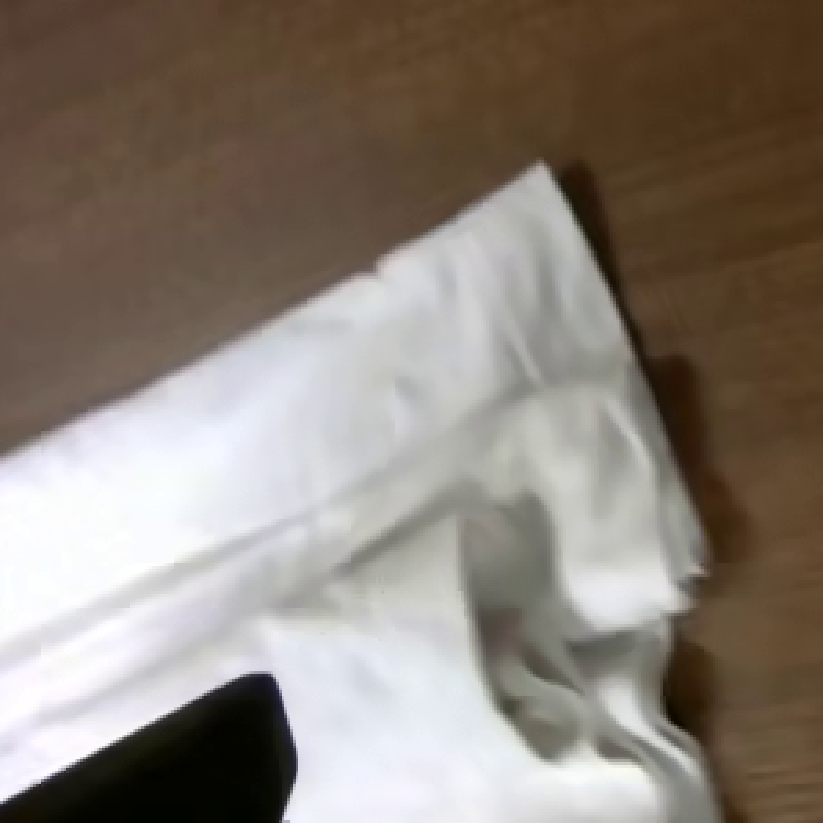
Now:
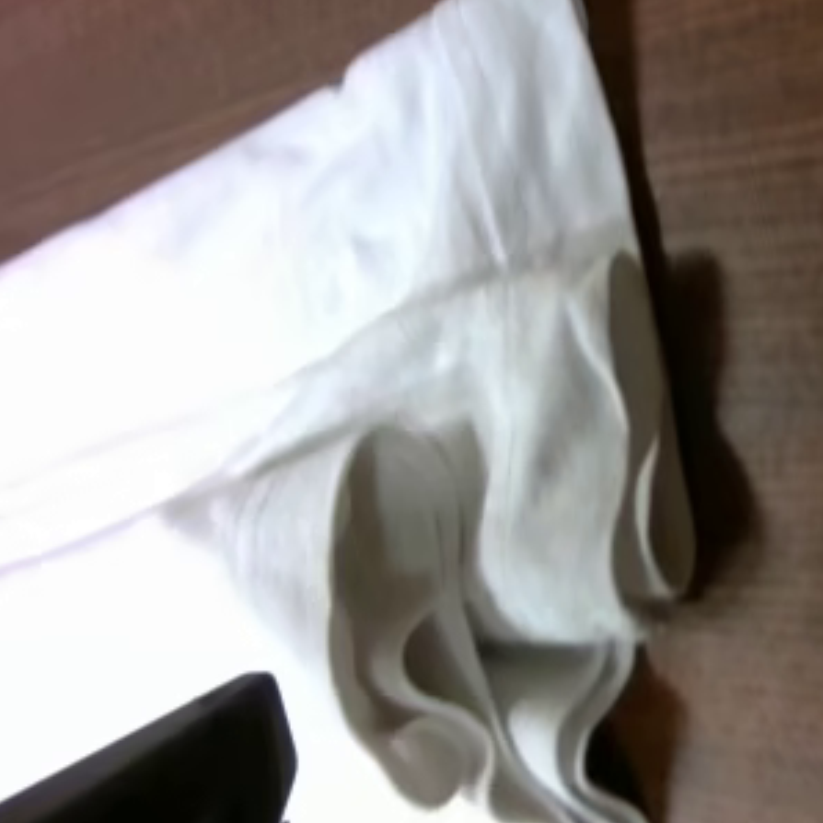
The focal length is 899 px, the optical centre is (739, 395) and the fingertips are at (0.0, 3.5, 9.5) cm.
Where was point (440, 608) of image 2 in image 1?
[531, 625]
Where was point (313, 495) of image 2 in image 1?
[439, 556]
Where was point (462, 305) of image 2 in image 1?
[514, 412]
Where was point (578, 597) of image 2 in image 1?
[641, 589]
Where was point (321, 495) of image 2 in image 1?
[446, 555]
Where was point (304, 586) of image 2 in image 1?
[446, 622]
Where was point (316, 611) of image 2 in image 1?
[459, 638]
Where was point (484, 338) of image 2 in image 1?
[536, 432]
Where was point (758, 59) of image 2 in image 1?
[695, 231]
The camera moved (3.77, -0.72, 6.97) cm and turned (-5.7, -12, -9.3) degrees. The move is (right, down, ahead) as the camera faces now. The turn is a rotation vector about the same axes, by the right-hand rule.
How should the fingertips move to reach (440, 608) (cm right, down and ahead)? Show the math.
Same point in image 1: (531, 625)
Lens distortion: small
With the camera's turn undone = (531, 625) rotated by (5.7, 12, 9.3) degrees = (699, 507)
Disparity in x = 699 − 440 = 259 px
Pixels from centre = 699 − 739 = -40 px
Depth = (focal length × move right − pixels from centre × move ahead) / disparity = (899 × 3.77 − (-40) × 6.97) / 259 = (3389.23 − (-278.8)) / 259 = 3668.03 / 259 = 14.2 cm
Right of the camera = (x − centre x) × depth / focal length = (440 − 739) × 14.2 / 899 = -4.7 cm
Down from the camera = (y − centre y) × depth / focal length = (608 − 395) × 14.2 / 899 = 3.4 cm
From the fingertips = (right, down, depth) − fingertips = (-4.7, 3.4, 14.2) − (0.0, 3.5, 9.5) = (-4.7, -0.1, 4.7) cm
If I closed now, would that point be between the fingertips? no
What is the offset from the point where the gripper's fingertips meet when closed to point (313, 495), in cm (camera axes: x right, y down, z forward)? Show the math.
Same point in image 1: (439, 556)
Lens distortion: small
With the camera's turn undone = (439, 556) rotated by (5.7, 12, 9.3) degrees = (625, 427)
Disparity in x = 625 − 313 = 312 px
Pixels from centre = 625 − 739 = -114 px
Depth = (focal length × move right − pixels from centre × move ahead) / disparity = (899 × 3.77 − (-114) × 6.97) / 312 = (3389.23 − (-794.58)) / 312 = 4183.81 / 312 = 13.4 cm
Right of the camera = (x − centre x) × depth / focal length = (313 − 739) × 13.4 / 899 = -6.3 cm
Down from the camera = (y − centre y) × depth / focal length = (495 − 395) × 13.4 / 899 = 1.5 cm
From the fingertips = (right, down, depth) − fingertips = (-6.3, 1.5, 13.4) − (0.0, 3.5, 9.5) = (-6.3, -2.0, 3.9) cm
If I closed now, would that point be between the fingertips? no
